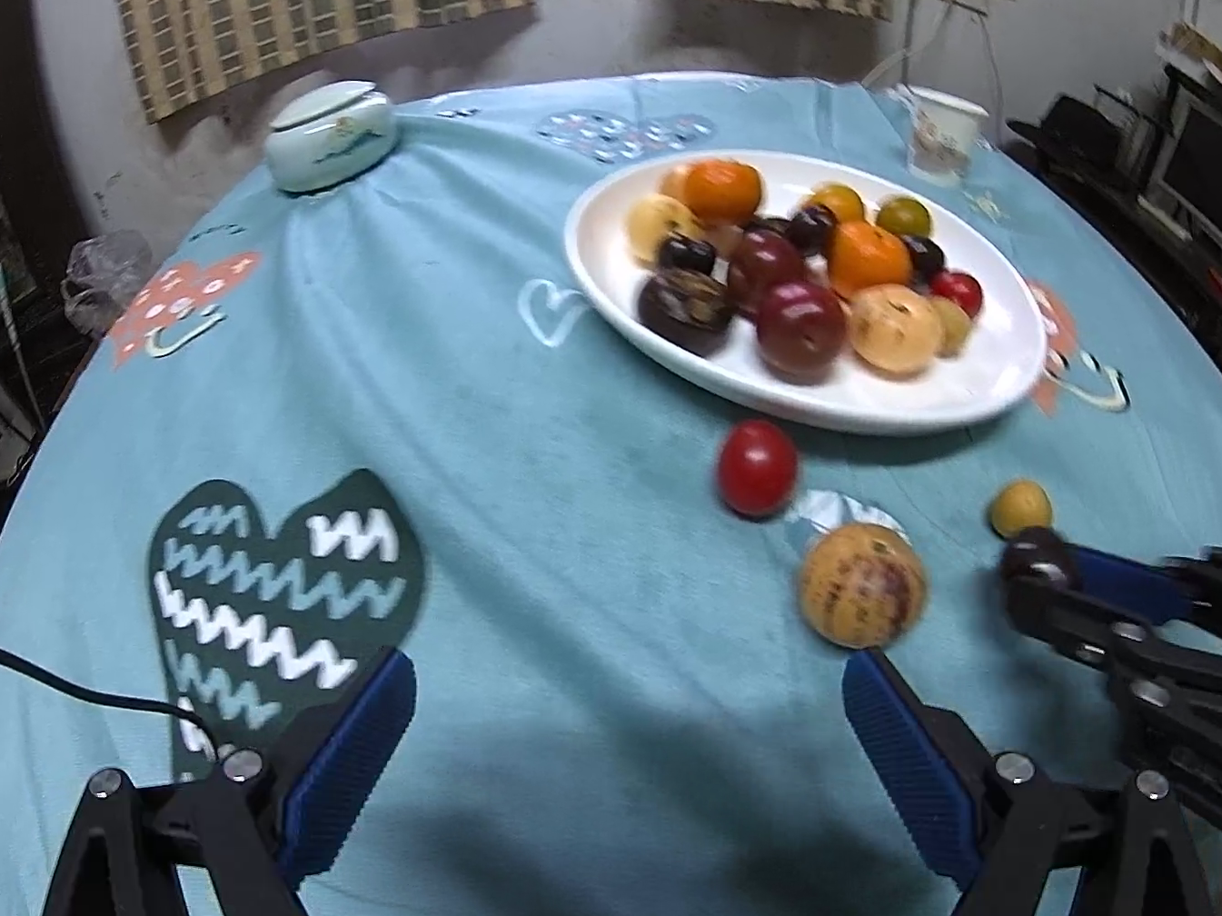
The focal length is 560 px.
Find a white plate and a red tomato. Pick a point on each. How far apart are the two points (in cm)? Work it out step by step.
White plate: pixel (1013, 362), depth ≈ 22.1 cm
Red tomato: pixel (755, 461), depth ≈ 18.6 cm
Gap in the image plane ≈ 15.5 cm
Depth gap = 22.1 - 18.6 = 3.5 cm
Total distance = √(gap in the image plane² + depth gap²) = √(15.5² + 3.5²) = 15.9 cm
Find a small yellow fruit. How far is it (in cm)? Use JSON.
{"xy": [1023, 505], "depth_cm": 17.6}
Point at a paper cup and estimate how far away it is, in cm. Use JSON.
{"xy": [947, 124], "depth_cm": 33.7}
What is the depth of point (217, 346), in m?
0.273
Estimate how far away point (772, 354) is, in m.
0.218
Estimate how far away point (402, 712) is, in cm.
10.2
